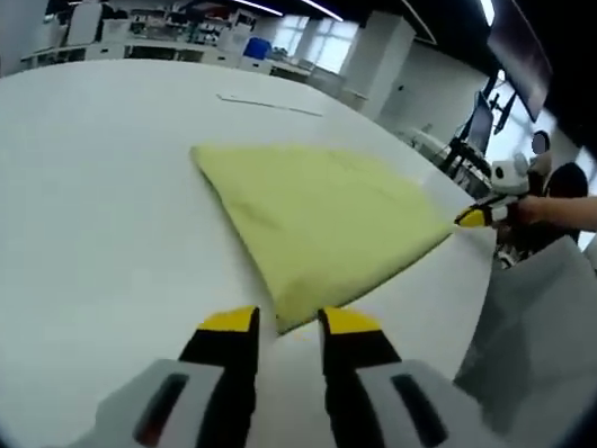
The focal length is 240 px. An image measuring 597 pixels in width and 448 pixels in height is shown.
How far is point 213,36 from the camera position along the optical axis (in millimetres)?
4595

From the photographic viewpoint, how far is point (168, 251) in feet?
0.47

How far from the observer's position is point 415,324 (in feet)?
0.57

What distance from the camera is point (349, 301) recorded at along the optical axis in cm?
17.4

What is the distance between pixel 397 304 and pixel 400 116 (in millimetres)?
5517

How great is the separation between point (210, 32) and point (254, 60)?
4.53 meters

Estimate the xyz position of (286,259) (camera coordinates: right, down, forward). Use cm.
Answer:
(-0.9, 2.7, 18.1)

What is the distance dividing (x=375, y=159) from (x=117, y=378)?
53.4 centimetres

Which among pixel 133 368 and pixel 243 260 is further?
pixel 243 260

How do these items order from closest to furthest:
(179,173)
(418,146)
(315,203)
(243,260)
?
(243,260), (179,173), (315,203), (418,146)

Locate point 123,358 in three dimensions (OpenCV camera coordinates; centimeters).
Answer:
(-8.8, 7.2, 8.2)

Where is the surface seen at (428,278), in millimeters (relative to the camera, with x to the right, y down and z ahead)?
(144, 62, 231)

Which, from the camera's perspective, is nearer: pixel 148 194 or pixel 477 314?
pixel 148 194

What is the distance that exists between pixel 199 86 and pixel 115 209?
1.608ft

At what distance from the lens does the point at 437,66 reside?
12.008 ft

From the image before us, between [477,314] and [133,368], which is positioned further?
[477,314]

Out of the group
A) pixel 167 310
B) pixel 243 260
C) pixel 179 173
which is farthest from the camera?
pixel 179 173

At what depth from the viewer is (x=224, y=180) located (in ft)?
0.73

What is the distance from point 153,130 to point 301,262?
0.834ft

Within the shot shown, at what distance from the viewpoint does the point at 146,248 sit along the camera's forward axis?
138mm

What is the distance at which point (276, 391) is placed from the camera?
0.345 feet

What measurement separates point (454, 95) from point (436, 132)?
96.1 cm

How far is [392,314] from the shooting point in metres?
0.18
